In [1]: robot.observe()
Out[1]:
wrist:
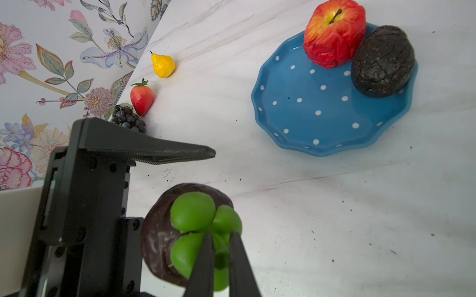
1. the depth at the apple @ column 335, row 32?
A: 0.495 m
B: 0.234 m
B
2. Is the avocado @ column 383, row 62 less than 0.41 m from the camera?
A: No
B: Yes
B
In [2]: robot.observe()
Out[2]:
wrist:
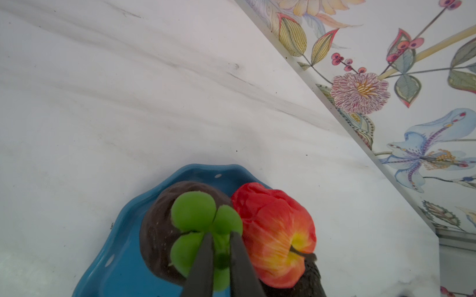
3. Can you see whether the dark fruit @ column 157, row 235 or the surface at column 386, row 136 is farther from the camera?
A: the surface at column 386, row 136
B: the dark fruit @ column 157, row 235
A
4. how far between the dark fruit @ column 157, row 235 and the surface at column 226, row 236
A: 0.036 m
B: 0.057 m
A
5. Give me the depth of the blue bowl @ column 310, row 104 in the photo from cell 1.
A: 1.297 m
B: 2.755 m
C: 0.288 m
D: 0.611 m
C
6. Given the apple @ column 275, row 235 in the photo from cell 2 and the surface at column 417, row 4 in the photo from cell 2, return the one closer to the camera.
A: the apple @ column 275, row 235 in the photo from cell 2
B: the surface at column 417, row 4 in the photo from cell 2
A
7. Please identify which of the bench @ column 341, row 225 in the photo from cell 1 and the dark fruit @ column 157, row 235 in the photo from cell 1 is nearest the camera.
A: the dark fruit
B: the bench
A
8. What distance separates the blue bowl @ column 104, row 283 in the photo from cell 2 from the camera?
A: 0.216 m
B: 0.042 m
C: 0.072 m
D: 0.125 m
D
